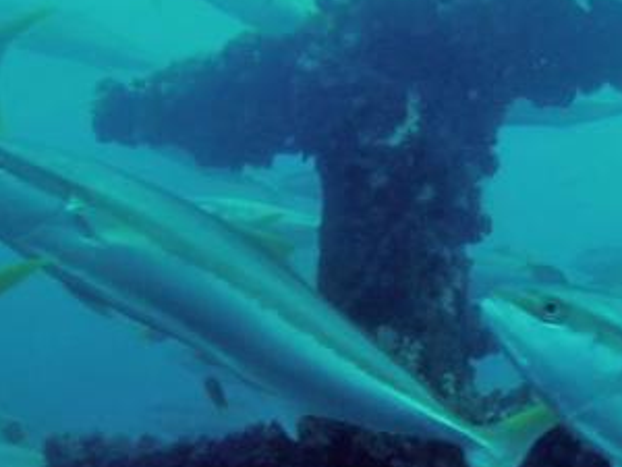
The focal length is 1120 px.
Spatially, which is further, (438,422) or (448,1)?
(448,1)

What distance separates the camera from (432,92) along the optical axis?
6.57 meters

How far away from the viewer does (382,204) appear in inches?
222

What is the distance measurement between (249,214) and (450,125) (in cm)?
187

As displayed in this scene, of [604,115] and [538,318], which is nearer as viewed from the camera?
[538,318]

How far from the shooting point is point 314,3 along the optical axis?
8.08 metres

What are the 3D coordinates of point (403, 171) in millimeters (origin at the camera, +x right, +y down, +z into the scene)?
(465, -313, 5774)

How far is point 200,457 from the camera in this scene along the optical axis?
4762 millimetres

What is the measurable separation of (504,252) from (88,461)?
5.44m

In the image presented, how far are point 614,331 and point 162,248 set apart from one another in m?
1.12

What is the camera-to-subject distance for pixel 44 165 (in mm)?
3021

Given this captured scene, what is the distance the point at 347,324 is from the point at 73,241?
0.75 metres

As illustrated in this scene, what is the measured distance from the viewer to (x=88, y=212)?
2927 mm

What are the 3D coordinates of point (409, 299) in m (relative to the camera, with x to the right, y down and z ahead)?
(0.47, 0.32, 5.40)

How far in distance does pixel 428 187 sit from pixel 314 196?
6.07 m

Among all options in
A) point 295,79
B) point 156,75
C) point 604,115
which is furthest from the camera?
point 604,115

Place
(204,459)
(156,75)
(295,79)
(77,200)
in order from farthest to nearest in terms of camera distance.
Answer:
(156,75) → (295,79) → (204,459) → (77,200)

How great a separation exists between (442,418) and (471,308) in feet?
10.5

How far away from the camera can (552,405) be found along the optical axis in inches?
97.9

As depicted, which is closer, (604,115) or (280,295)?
(280,295)

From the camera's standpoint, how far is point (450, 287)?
5605 mm

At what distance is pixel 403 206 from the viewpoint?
18.5 ft

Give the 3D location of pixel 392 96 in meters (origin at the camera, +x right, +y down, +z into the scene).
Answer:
(0.43, -0.73, 6.10)
